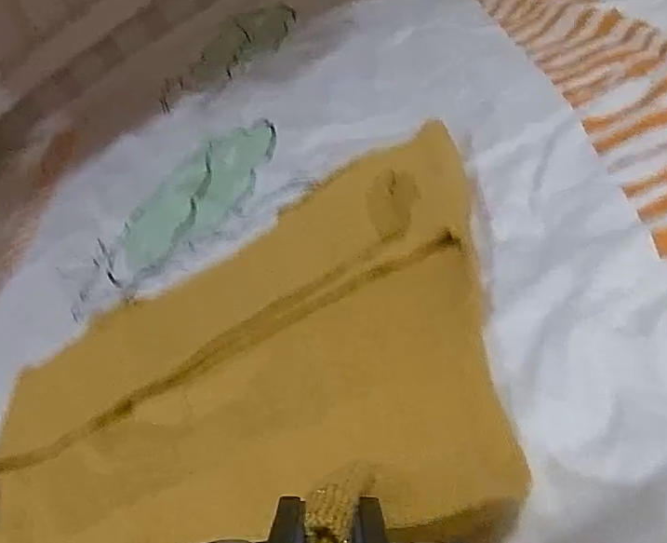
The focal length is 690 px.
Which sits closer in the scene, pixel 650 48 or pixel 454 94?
pixel 650 48

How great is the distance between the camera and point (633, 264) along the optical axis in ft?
0.969

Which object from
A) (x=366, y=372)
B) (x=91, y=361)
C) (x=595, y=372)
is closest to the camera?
(x=595, y=372)

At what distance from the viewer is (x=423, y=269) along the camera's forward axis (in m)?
0.380

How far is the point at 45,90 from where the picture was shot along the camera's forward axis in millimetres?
1413

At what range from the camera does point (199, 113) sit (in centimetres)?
100.1

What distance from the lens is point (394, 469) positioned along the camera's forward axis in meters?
0.267

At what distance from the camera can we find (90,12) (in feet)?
4.331

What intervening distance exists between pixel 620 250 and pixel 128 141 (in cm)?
95.1

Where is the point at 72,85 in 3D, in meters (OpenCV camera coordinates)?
(-0.569, -0.421, 1.415)

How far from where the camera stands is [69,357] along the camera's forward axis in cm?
58.1

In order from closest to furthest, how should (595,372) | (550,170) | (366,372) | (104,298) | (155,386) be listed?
(595,372) < (366,372) < (550,170) < (155,386) < (104,298)

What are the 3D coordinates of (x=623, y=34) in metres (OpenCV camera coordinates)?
(0.220, -0.187, 0.480)

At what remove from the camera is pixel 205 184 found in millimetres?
752

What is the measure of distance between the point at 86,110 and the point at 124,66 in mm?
122

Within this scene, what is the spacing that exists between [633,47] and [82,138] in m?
1.078

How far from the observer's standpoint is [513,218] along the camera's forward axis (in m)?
0.378

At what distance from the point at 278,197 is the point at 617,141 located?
0.976 ft

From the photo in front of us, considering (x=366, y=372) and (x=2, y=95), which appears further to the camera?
(x=2, y=95)

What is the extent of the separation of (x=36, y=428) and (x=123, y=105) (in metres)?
0.904

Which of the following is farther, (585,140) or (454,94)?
(454,94)

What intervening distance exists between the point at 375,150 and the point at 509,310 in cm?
24.7

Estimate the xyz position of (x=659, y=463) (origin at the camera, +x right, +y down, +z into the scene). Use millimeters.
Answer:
(114, 64, 216)
